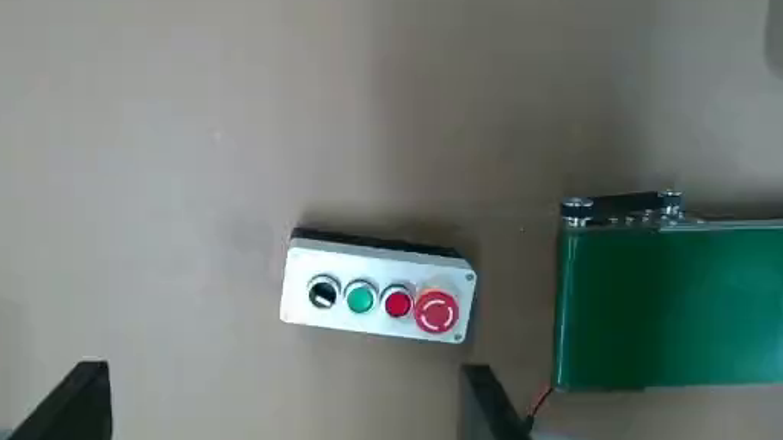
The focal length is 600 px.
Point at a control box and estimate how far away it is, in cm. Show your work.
Pixel: (380, 292)
Endpoints: (283, 272), (473, 300)
Apparent size = sqrt((473 - 283)^2 + (300 - 272)^2) = 192 px
True size ≈ 17.2 cm
Depth = focal length * true size / apparent size = 600 * 17.2 / 192 = 53.8 cm
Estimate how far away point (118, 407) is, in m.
0.62
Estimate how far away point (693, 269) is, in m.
0.53
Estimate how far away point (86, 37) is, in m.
0.55
